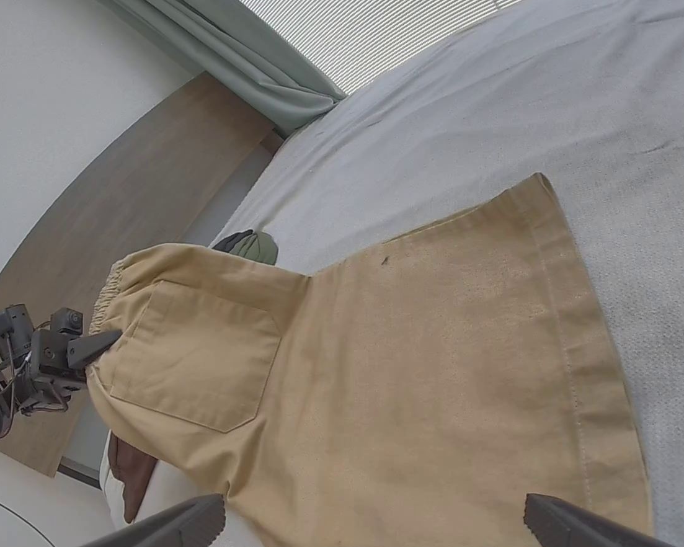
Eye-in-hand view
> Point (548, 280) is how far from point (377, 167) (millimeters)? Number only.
327
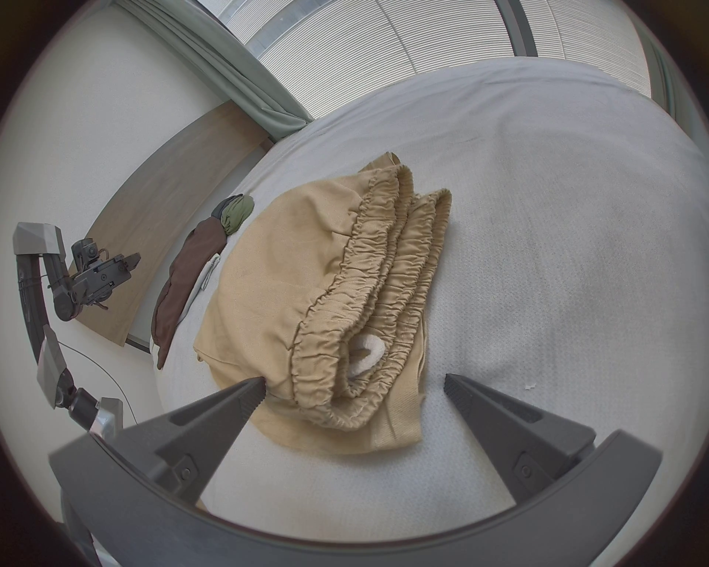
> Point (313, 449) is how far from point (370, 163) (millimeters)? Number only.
251
